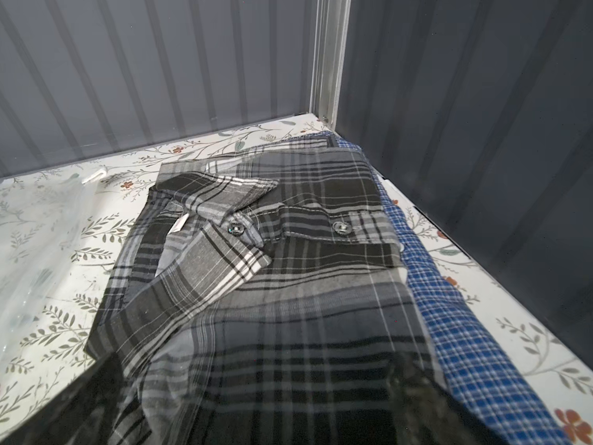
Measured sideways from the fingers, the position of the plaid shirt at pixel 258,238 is 0.2 centimeters left.
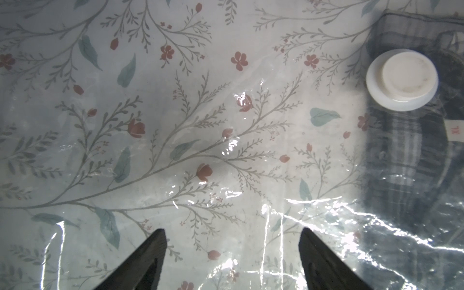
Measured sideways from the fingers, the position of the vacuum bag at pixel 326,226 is 9.5 centimeters right.
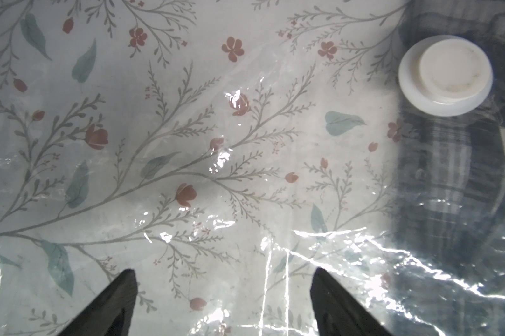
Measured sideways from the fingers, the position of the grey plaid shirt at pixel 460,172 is 17.1 centimeters right.
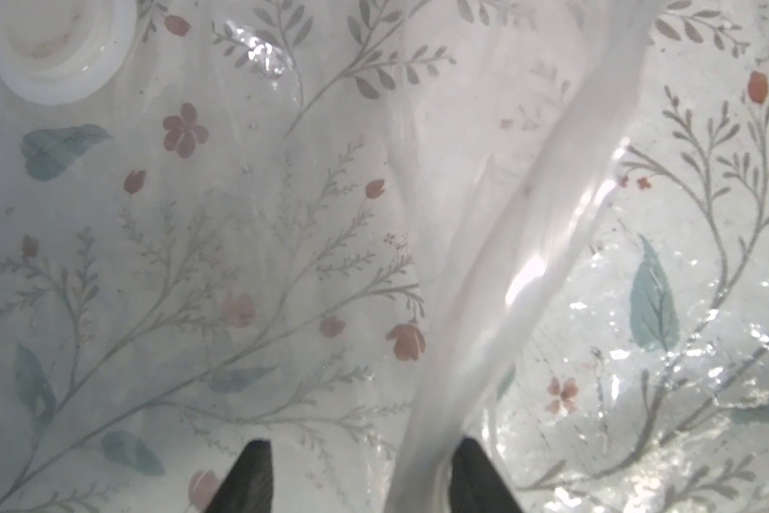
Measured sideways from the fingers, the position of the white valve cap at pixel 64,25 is 10.2 centimeters left.
